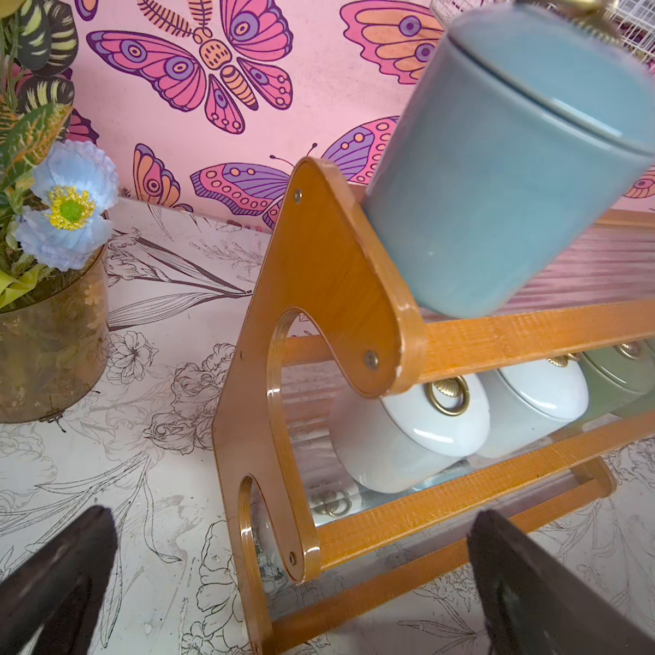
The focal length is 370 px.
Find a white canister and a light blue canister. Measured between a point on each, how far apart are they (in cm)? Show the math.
White canister: at (397, 438), depth ≈ 19.7 cm
Light blue canister: at (536, 124), depth ≈ 9.7 cm
Offset in the image plane ≈ 10.8 cm
Depth offset = 19.7 − 9.7 = 10.0 cm
Straight-line distance = √(offset in the image plane² + depth offset²) = √(10.8² + 10.0²) = 14.7 cm
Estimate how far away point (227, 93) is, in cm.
47.2
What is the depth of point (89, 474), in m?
0.34
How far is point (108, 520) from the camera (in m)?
0.09
